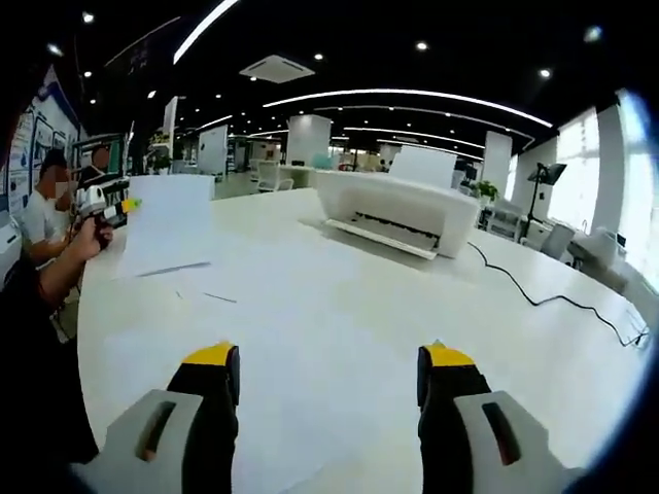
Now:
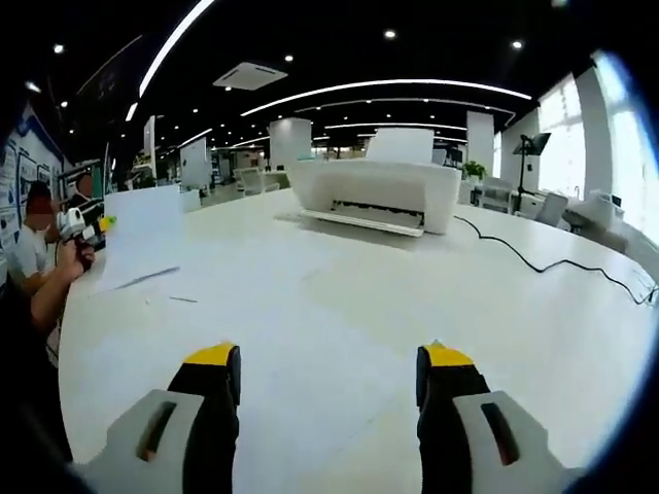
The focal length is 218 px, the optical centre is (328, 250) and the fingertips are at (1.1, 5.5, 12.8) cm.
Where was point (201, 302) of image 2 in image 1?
[237, 301]
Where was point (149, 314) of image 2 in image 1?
[179, 308]
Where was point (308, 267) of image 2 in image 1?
[328, 276]
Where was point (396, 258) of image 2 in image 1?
[410, 277]
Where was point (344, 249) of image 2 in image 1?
[363, 262]
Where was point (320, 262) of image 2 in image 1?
[340, 273]
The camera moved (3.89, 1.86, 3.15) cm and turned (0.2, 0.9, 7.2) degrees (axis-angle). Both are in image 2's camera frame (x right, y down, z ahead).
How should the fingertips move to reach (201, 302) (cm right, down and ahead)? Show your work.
Match in image 1: (237, 301)
Lens distortion: too large to triangulate
Depth ≈ 22.2 cm
Right of the camera ≈ -15.2 cm
Down from the camera ≈ 6.1 cm
From the fingertips = (right, down, depth) − fingertips = (-15.2, 6.1, 22.2) − (1.1, 5.5, 12.8) = (-16.3, 0.6, 9.4) cm
Between the fingers? no
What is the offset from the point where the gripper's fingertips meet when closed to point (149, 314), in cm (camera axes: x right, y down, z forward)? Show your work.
Match in image 1: (179, 308)
Lens distortion: too large to triangulate
Depth ≈ 18.7 cm
Right of the camera ≈ -21.5 cm
Down from the camera ≈ 7.7 cm
From the fingertips = (right, down, depth) − fingertips = (-21.5, 7.7, 18.7) − (1.1, 5.5, 12.8) = (-22.6, 2.2, 5.9) cm
Between the fingers? no
